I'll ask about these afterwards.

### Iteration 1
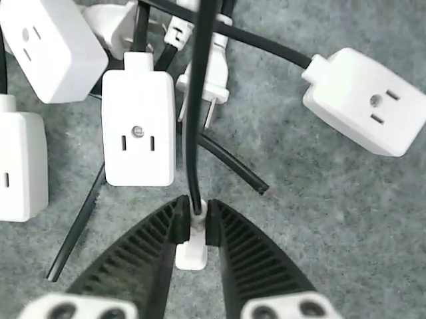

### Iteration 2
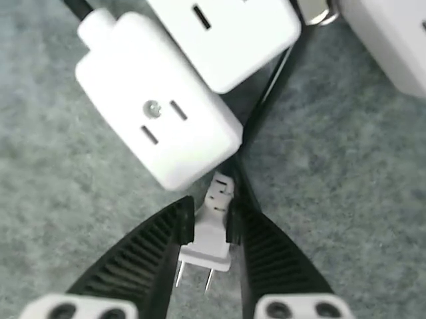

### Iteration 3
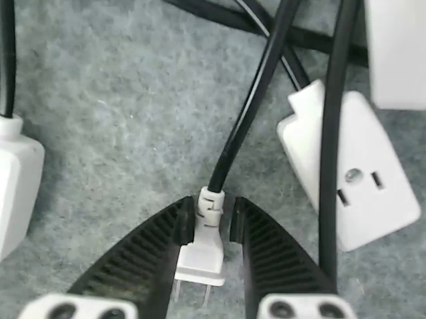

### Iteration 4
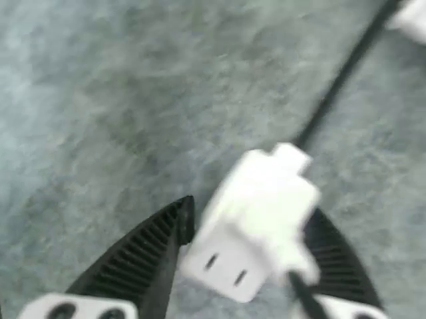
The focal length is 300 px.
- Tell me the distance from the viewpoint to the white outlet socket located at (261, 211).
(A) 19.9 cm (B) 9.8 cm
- B
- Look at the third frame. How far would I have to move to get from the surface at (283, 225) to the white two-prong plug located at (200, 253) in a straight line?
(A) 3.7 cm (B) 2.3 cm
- A
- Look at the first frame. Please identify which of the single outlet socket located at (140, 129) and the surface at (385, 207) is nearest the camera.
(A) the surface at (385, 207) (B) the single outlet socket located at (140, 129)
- B
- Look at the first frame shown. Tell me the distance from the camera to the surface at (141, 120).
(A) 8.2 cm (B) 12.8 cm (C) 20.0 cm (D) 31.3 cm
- B
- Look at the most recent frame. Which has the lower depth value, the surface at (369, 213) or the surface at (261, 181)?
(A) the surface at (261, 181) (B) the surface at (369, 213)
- A
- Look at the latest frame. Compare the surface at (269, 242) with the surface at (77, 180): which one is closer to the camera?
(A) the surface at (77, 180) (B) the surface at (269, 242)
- B
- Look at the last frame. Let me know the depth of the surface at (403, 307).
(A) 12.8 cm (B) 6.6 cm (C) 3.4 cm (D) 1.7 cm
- A
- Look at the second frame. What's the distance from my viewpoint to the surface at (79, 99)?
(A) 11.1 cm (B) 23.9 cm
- A
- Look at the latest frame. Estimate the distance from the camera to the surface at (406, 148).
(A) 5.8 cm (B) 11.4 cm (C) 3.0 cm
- B
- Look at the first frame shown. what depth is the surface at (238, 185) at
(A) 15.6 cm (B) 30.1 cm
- A
